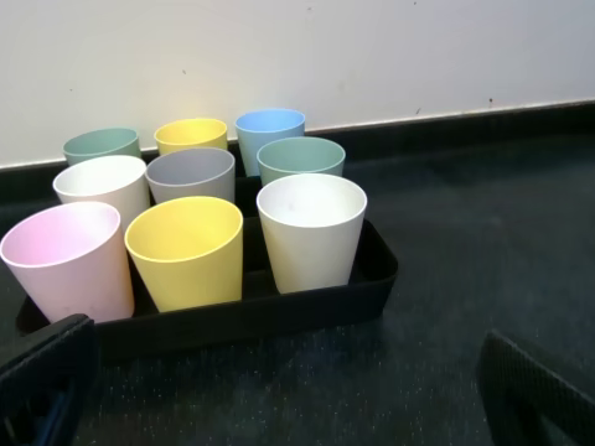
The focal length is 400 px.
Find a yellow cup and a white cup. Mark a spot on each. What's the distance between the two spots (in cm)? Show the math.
Yellow cup: at (182, 239), depth ≈ 28.7 cm
White cup: at (312, 203), depth ≈ 31.0 cm
Difference in the image plane ≈ 9.9 cm
Depth difference = 31.0 - 28.7 = 2.3 cm
Total distance = sqrt(difference in the image plane^2 + depth difference^2) = sqrt(9.9^2 + 2.3^2) = 10.2 cm
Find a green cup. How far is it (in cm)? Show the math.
Position in the image: (304, 154)
Edges: (257, 163), (345, 153)
Size in pixels = sqrt((345 - 257)^2 + (163 - 153)^2) = 89 px
Actual size ≈ 7.5 cm
Distance from the camera = focal length * actual size / size in pixels = 400 * 7.5 / 89 = 33.7 cm
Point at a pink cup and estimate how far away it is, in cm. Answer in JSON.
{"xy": [61, 248], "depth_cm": 28.2}
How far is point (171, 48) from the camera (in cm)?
43.1
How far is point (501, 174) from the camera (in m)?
0.486
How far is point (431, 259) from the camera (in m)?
0.352
